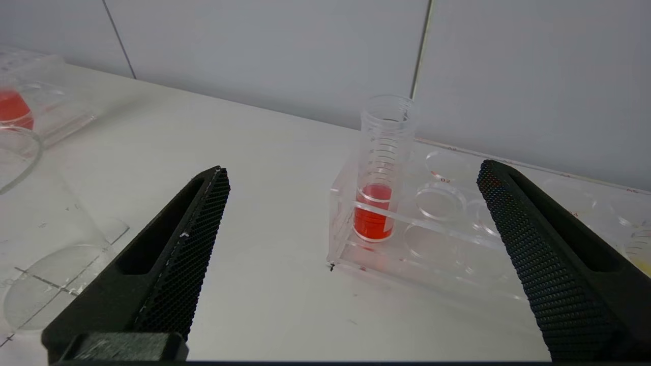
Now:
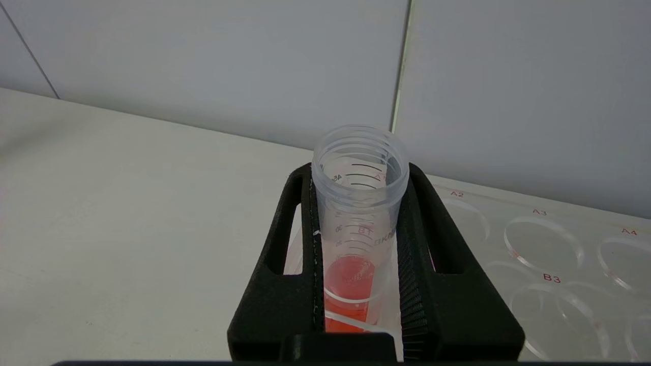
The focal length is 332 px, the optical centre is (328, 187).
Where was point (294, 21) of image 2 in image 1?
[338, 22]
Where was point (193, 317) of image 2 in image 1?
[263, 231]
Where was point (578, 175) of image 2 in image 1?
[556, 150]
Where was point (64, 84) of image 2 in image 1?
[143, 67]
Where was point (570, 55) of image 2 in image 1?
[548, 55]
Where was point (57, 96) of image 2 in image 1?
[135, 77]
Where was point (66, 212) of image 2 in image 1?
[161, 162]
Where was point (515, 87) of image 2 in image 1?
[507, 78]
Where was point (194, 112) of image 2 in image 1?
[249, 92]
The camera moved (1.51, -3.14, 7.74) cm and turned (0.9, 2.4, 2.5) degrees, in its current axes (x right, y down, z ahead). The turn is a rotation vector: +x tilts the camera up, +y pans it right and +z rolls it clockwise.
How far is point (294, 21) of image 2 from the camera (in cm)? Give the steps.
In image 1: (338, 22)
Lens distortion: small
Without the rotation = (338, 22) rotated by (-0.9, -2.4, -2.5) degrees = (317, 28)
Shift in x = 317 - 294 = 23 px
Pixels from centre = 317 - 328 = -11 px
Depth = (focal length * move right - pixels from centre * move ahead) / shift = (332 * 1.51 - (-11) * 7.74) / 23 = (501.32 - (-85.14)) / 23 = 586.46 / 23 = 25.5 cm
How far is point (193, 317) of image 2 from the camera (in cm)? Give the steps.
In image 1: (263, 231)
Lens distortion: small
Without the rotation = (263, 231) rotated by (-0.9, -2.4, -2.5) degrees = (250, 240)
Shift in y = 240 - 317 = -77 px
Pixels from centre = 240 - 187 = 53 px
Depth = (focal length * move down - pixels from centre * move ahead) / shift = (332 * (-3.14) - 53 * 7.74) / (-77) = (-1042.48 - 410.22) / (-77) = -1452.7 / (-77) = 18.9 cm
